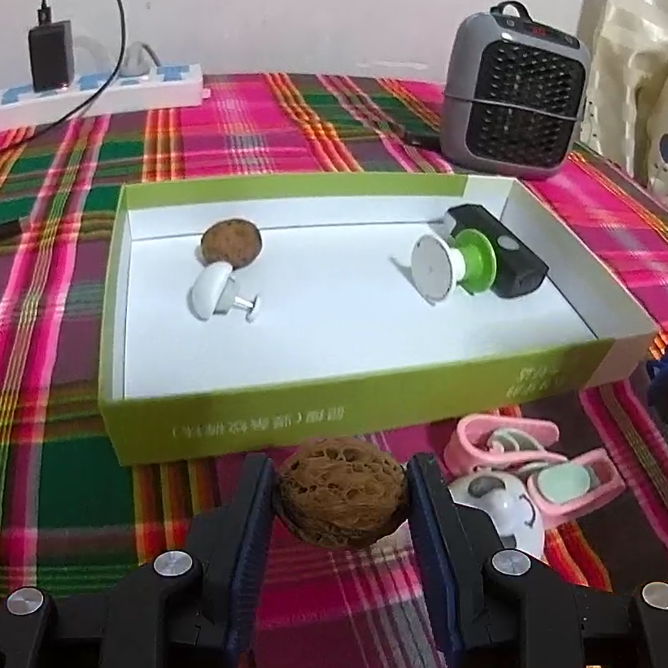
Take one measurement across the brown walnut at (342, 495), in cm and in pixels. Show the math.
Real size ≈ 2.6 cm
Endpoints: (340, 437), (345, 549)
Size in the image = sqrt((345 - 340)^2 + (549 - 437)^2) = 112 px
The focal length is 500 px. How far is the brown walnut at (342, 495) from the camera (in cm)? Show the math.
Distance from the camera = focal length * real size / size in the image = 500 * 2.6 / 112 = 11.6 cm
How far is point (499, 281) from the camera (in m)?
0.255
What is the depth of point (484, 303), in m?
0.254
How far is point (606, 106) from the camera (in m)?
0.660
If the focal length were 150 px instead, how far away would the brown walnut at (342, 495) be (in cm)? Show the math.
Distance from the camera = focal length * real size / size in the image = 150 * 2.6 / 112 = 3.5 cm
